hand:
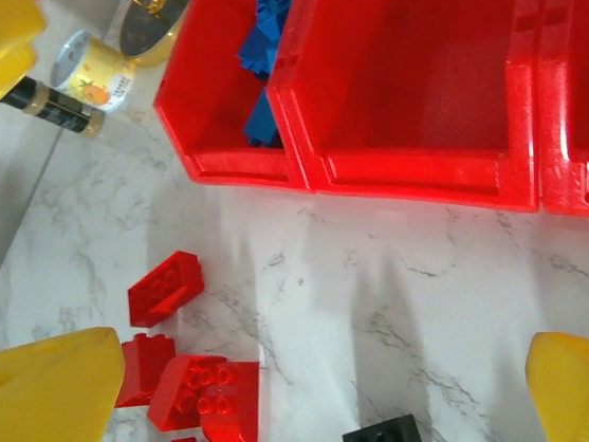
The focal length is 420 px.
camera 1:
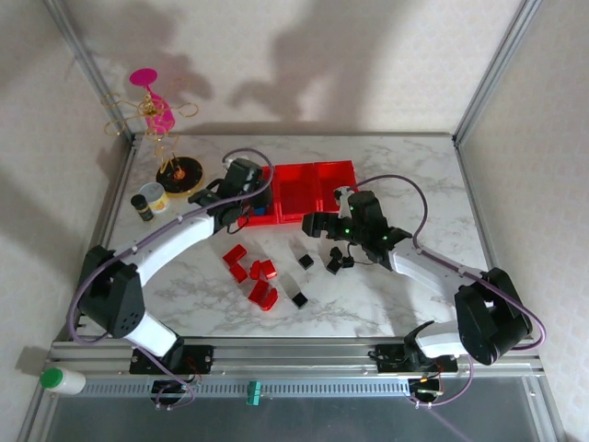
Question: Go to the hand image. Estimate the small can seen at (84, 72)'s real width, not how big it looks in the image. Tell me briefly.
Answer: The small can seen at (84, 72): about 95 millimetres.

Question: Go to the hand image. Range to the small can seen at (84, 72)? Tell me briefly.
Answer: It's roughly 459 millimetres from the lens.

